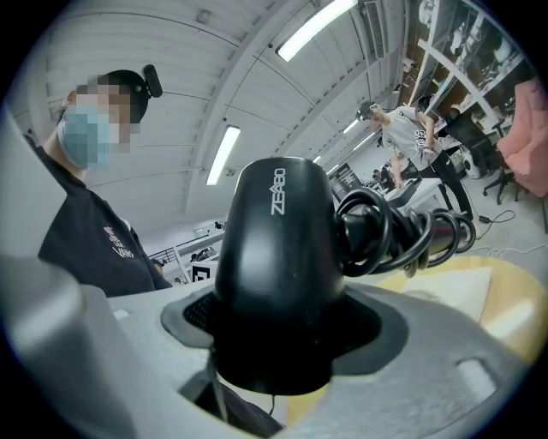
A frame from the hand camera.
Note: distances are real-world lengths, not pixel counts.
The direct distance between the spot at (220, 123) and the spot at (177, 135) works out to 2.3 feet.
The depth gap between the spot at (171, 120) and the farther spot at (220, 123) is 1.6 feet.
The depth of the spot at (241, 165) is 9.9 feet.
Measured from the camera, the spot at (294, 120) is 8.1 feet away.
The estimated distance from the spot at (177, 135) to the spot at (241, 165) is 5.5 feet.
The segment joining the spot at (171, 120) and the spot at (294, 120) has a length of 7.7 feet.
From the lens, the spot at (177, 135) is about 4.8 feet away.
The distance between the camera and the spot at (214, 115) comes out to 4.4 feet.
